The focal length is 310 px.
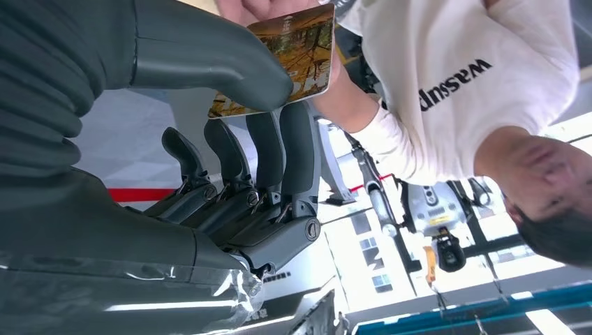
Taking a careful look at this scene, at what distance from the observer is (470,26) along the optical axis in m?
0.74

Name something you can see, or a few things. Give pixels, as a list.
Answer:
- orange-brown printed card [292, 49]

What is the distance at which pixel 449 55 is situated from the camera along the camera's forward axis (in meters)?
0.76

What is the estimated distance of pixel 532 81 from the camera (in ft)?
2.25

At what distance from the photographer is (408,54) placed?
2.554 feet

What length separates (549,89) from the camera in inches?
26.81
